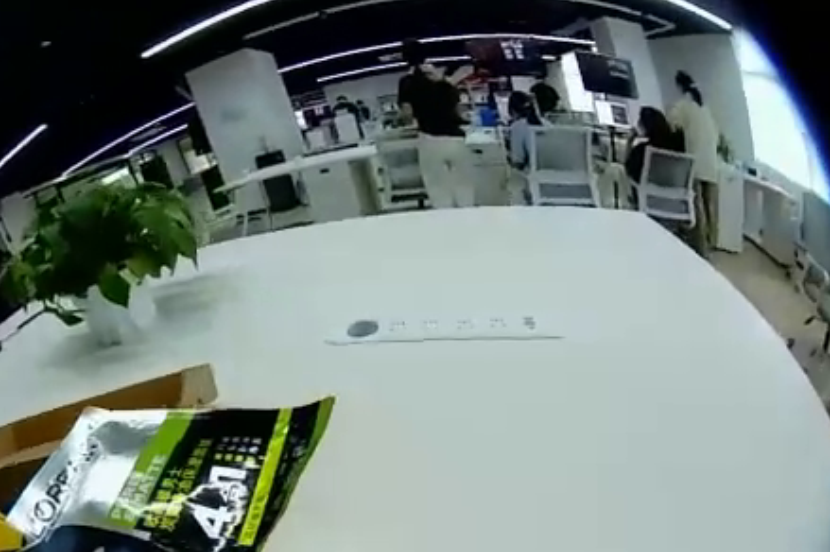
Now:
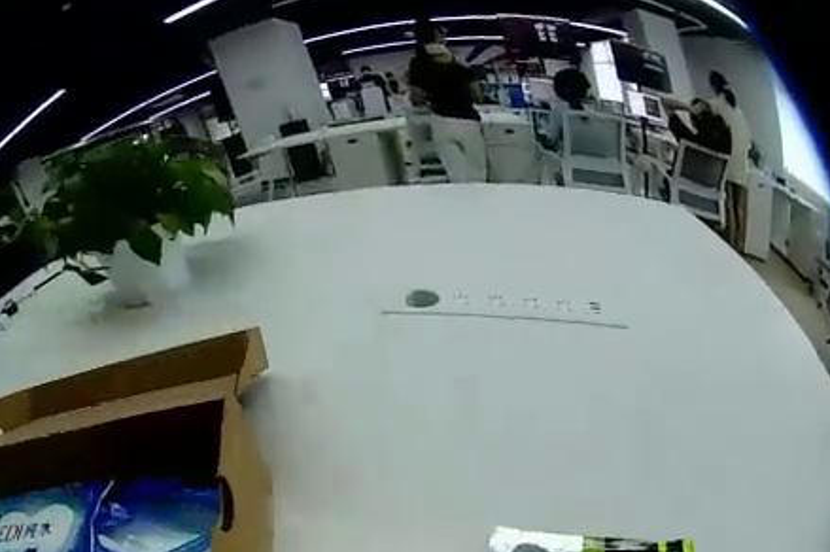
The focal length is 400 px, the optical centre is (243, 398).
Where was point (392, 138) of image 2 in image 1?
[364, 166]
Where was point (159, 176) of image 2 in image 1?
[128, 223]
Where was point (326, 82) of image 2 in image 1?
[301, 110]
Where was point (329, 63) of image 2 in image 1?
[304, 91]
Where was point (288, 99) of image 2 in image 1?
[264, 129]
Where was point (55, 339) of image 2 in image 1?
[37, 376]
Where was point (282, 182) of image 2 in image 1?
[258, 213]
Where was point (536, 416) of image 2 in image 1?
[460, 430]
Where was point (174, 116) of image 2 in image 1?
[154, 149]
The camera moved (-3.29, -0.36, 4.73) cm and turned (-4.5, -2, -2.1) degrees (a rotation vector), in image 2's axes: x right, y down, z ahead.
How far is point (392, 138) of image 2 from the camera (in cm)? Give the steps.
In image 1: (364, 166)
Lens distortion: too large to triangulate
Estimated depth ≈ 251.4 cm
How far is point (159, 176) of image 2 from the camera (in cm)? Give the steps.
In image 1: (128, 223)
Lens distortion: too large to triangulate
Estimated depth ≈ 52.5 cm
